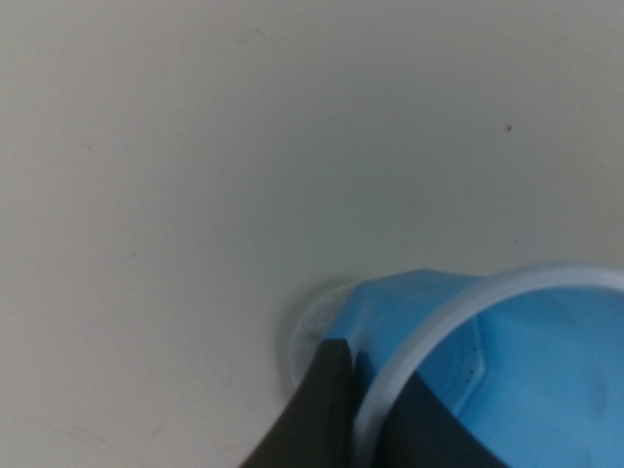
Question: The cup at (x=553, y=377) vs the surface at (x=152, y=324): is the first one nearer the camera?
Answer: Yes.

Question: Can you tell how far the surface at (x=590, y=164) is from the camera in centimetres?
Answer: 33.5

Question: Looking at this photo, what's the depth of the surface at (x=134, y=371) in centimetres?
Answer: 32.5

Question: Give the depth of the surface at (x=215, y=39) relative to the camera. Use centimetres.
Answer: 34.2

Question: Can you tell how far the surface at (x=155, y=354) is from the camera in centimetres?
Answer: 32.6

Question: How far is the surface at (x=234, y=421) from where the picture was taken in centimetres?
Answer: 32.3

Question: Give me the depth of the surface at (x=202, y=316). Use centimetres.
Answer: 32.7

